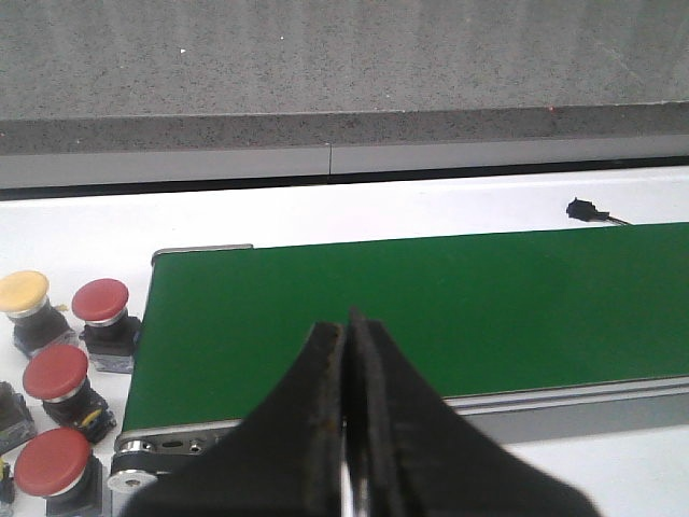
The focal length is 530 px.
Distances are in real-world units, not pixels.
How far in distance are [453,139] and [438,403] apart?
0.535 metres

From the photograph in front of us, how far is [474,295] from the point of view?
1.325 ft

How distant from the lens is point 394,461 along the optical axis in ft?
0.221

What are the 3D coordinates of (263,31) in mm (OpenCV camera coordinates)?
(-106, -261, 684)

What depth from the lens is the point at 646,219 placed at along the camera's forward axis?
0.582 meters

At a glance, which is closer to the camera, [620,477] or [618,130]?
[620,477]

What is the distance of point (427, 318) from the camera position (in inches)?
15.21

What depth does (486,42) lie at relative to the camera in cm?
68.3

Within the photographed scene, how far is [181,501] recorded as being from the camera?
0.055 m

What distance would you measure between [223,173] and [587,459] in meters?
0.438

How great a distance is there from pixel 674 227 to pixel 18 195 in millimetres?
649

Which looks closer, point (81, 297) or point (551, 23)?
point (81, 297)

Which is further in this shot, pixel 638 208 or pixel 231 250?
pixel 638 208

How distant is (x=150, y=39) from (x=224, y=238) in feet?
0.957

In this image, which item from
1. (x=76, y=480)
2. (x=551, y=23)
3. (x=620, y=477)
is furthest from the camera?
(x=551, y=23)

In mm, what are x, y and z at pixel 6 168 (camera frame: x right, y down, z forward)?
(-351, -68, 552)

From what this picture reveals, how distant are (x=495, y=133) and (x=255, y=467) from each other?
573mm

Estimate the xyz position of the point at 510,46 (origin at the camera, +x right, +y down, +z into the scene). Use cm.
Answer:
(21.0, -23.8, 67.5)

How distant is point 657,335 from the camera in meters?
0.380

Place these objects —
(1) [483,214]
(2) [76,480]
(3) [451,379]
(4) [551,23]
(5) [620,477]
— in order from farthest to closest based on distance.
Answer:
(4) [551,23]
(1) [483,214]
(5) [620,477]
(3) [451,379]
(2) [76,480]

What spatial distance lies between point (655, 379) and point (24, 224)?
1.883 feet

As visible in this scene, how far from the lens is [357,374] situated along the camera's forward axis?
10.6 centimetres

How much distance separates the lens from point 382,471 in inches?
2.74
